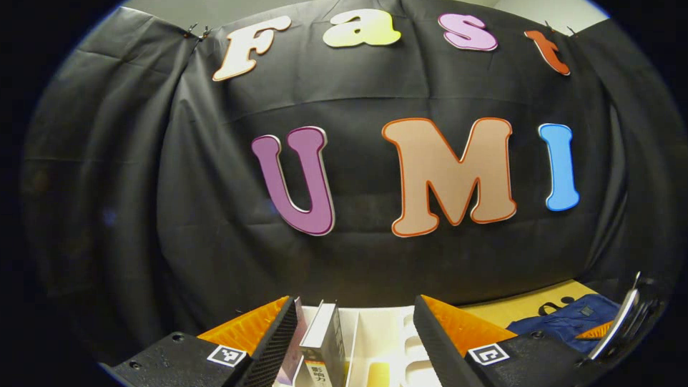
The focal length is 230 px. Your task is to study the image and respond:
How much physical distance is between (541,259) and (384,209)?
0.548 meters

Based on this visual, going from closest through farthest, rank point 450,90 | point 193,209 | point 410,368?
point 410,368, point 450,90, point 193,209

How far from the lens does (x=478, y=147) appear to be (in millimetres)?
484

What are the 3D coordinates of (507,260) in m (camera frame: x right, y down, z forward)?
(0.471, 0.218, 0.511)

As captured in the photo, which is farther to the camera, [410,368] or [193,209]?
[193,209]

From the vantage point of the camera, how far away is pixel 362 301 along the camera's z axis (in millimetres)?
638

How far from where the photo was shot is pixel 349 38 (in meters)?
0.575

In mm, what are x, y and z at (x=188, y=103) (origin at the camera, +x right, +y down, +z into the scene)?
(-558, -369, 618)

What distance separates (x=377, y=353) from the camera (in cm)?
39.6

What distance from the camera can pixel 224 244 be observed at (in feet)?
2.157

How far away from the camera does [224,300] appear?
0.625 metres

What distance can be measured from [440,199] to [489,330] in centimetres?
46.7

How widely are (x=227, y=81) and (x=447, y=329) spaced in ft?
2.969

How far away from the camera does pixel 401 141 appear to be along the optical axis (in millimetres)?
509

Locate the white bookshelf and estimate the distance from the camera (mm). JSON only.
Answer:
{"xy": [391, 361], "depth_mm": 384}

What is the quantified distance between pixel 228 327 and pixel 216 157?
0.685 metres

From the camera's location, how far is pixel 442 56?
1.681 feet

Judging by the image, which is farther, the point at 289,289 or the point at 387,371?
the point at 289,289

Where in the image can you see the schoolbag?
(566, 322)
